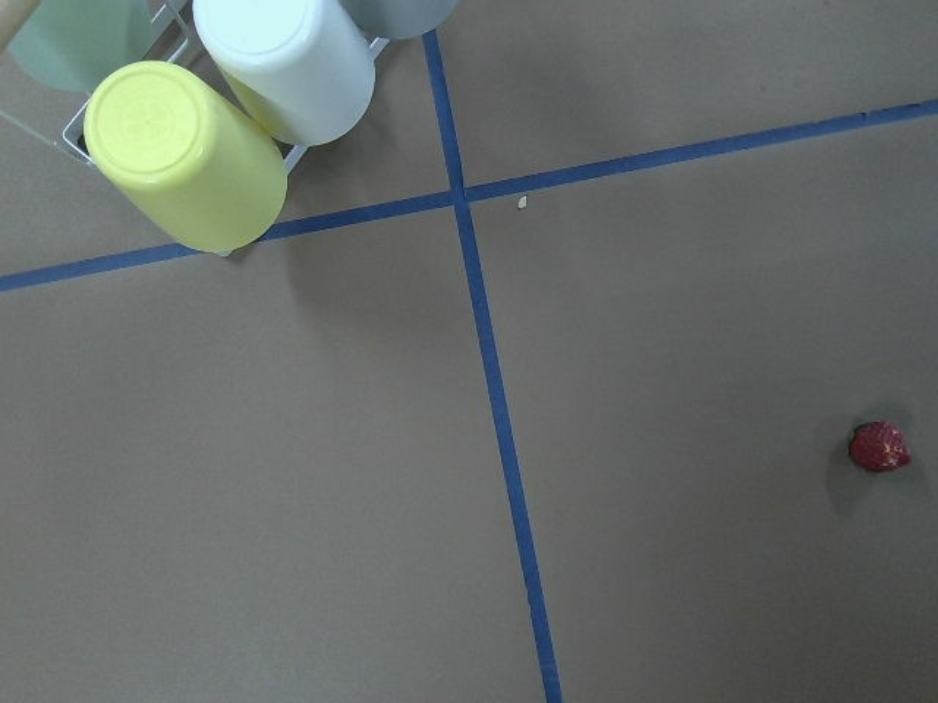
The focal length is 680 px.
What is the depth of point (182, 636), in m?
0.423
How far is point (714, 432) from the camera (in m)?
0.425
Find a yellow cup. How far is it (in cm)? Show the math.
Pixel: (200, 169)
Opposite edges: (100, 86), (268, 226)
Apparent size = sqrt((268 - 100)^2 + (226 - 86)^2) = 219 px
Actual size: about 9.6 cm
Depth = focal length * actual size / apparent size = 680 * 9.6 / 219 = 29.8 cm
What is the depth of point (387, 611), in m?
0.421
